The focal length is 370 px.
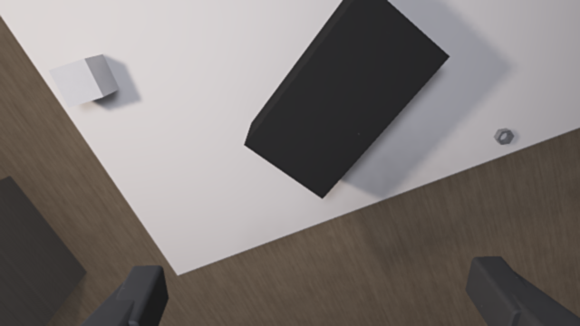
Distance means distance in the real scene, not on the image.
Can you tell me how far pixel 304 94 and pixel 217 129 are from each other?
0.431ft

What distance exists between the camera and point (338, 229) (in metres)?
1.518

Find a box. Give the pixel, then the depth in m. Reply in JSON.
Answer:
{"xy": [343, 92], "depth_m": 0.323}

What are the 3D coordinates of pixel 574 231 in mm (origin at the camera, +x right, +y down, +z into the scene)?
(1171, 282, 1525)

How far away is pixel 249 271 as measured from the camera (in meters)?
1.598

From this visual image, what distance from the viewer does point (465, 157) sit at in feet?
1.397

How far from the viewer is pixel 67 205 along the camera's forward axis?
147.1 cm

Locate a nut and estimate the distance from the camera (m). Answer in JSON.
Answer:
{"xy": [507, 139], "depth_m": 0.413}

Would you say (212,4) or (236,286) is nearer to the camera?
(212,4)

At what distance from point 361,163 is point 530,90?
19.5 cm

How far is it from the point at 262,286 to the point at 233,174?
1311mm

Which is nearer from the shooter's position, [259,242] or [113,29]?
[113,29]

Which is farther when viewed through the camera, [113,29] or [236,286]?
[236,286]

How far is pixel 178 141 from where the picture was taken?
0.418m

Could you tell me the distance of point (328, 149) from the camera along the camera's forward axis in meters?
0.343

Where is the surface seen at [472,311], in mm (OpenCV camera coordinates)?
(833, 676, 1687)

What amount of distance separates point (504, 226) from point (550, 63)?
1.333m

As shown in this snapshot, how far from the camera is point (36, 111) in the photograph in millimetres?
1325

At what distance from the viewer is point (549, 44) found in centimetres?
37.9

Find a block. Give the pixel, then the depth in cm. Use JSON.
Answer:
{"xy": [84, 80], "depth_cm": 35.3}
